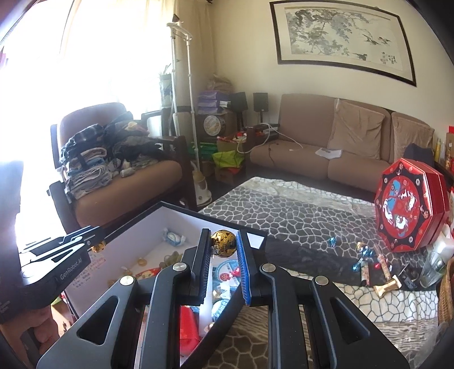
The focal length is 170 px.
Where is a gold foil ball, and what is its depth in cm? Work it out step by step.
Location: (224, 240)
Opposite edges: (222, 229), (226, 257)
Size in the image = √((226 − 222)² + (257 − 229)²) = 28 px
Real size ≈ 2.1 cm
Distance = focal length × real size ÷ size in the image = 170 × 2.1 ÷ 28 = 12.8 cm
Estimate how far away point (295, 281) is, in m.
0.069
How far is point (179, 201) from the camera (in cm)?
117.8
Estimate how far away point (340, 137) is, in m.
1.231
